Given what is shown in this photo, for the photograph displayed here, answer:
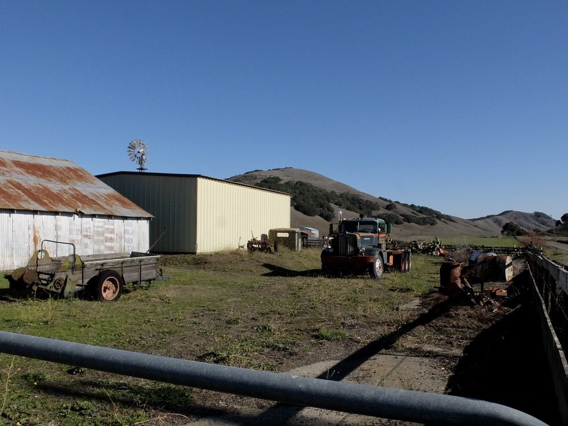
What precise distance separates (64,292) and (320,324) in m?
5.96

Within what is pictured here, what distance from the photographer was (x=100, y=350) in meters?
1.89

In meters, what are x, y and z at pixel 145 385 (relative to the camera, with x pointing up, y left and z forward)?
(-1.86, 1.49, 5.03)

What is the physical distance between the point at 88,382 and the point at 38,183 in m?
17.3

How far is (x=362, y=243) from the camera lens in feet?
60.0

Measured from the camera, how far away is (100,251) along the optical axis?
66.4 feet

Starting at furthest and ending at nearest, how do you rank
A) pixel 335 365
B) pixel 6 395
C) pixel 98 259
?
pixel 98 259
pixel 335 365
pixel 6 395

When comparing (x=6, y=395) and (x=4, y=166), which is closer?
(x=6, y=395)

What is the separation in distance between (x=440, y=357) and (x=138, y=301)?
24.8 feet

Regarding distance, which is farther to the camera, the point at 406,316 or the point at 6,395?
the point at 406,316

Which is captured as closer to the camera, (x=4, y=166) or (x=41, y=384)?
(x=41, y=384)

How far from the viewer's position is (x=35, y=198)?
18227 mm

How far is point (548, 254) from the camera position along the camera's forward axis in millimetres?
32503

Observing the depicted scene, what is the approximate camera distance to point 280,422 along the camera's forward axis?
14.1 ft

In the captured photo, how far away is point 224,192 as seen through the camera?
2739 cm

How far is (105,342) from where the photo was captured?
23.6ft

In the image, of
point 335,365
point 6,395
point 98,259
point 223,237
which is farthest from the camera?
point 223,237

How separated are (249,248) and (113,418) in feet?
79.0

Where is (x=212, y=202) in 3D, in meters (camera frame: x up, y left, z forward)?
(0.57, 4.02, 26.13)

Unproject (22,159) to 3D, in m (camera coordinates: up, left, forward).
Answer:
(2.48, 12.06, 21.51)

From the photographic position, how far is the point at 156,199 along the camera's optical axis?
84.6 ft

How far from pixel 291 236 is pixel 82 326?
2308cm

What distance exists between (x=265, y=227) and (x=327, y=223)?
46696 mm
